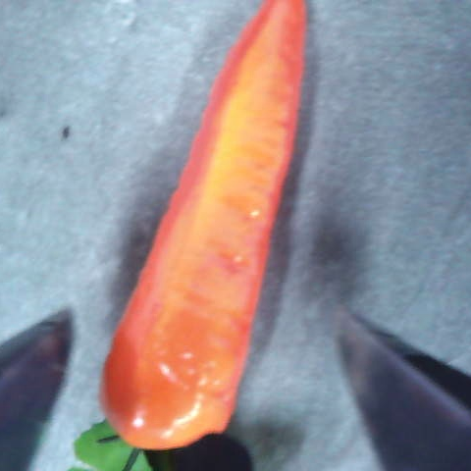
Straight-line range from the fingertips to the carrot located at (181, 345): 2 centimeters.
